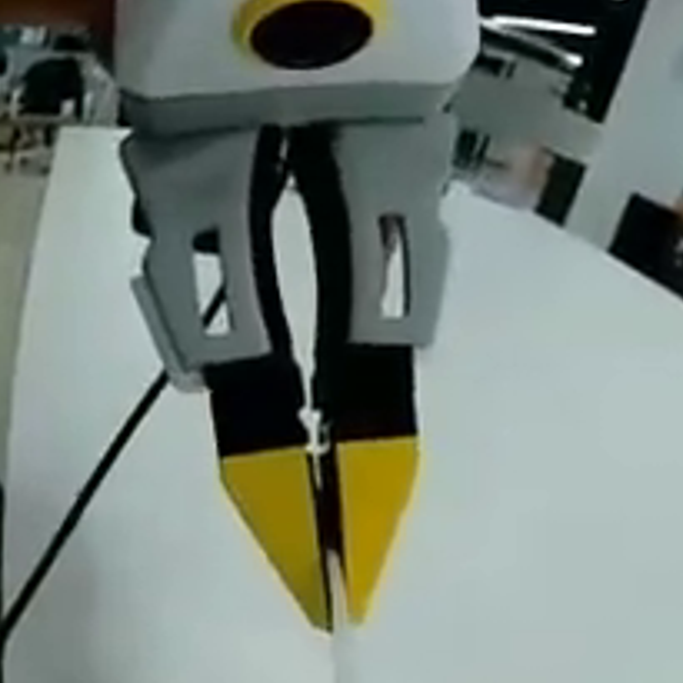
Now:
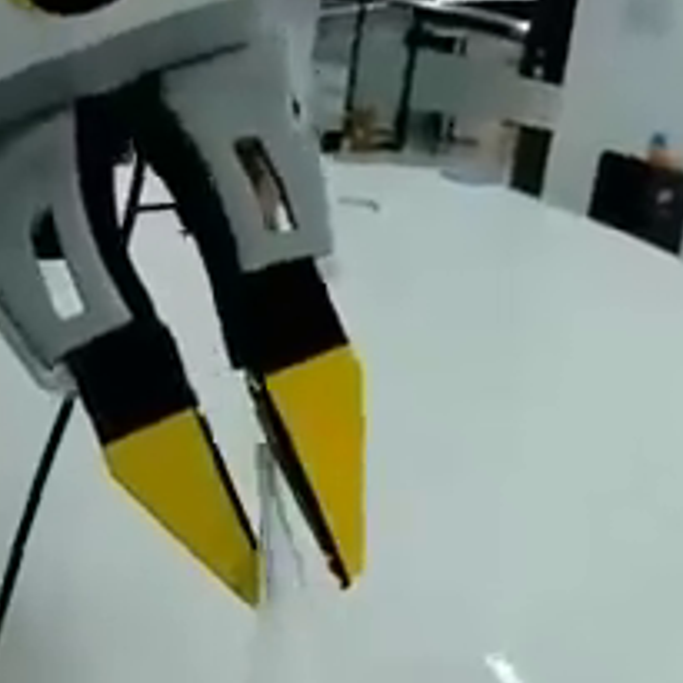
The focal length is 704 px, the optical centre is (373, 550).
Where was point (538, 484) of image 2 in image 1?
[546, 495]
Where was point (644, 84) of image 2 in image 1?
out of view
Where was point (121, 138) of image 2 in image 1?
moved
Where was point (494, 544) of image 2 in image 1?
[503, 542]
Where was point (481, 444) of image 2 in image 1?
[496, 450]
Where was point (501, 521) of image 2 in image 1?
[511, 522]
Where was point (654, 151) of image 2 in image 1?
out of view
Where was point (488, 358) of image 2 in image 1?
[507, 372]
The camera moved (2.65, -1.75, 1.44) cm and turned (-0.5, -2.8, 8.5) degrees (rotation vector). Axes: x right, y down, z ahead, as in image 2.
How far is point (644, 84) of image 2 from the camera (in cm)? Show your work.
In image 1: out of view, so can't triangulate
Depth ≈ 214.6 cm
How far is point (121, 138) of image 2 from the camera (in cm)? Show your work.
In image 1: it moved, so can't triangulate
Depth ≈ 14.7 cm
